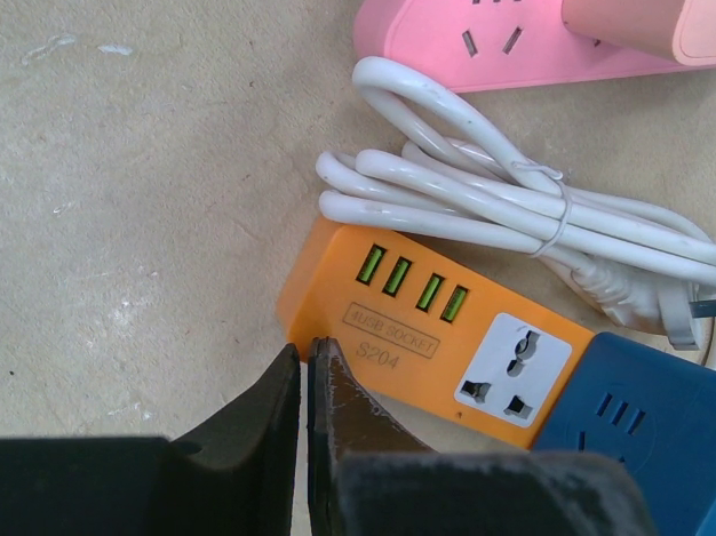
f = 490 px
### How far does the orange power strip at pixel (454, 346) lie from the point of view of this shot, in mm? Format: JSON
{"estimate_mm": 160}

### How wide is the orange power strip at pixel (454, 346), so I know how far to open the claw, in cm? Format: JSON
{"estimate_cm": 4.7}

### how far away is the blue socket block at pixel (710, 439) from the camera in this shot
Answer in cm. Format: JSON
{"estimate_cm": 12.2}

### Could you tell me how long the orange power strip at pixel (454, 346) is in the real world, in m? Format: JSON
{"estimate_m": 0.103}

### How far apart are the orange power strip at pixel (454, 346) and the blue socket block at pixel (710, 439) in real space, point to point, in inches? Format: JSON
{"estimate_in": 2.7}

